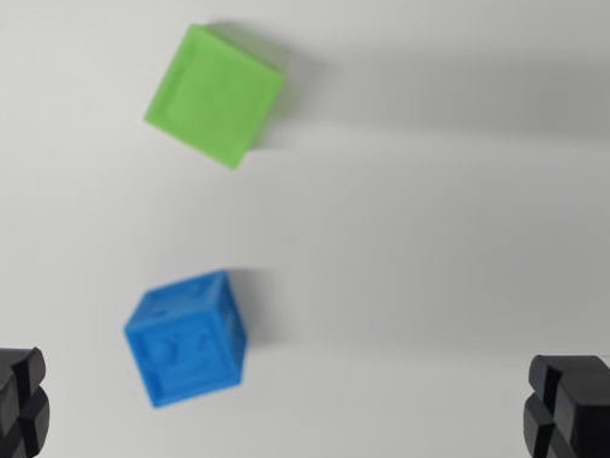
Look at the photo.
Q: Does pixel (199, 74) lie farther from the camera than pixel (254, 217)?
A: no
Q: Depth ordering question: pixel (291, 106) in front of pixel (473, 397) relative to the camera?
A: yes
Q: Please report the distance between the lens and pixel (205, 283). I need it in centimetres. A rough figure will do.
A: Pixel (205, 283) sits about 37 cm away.
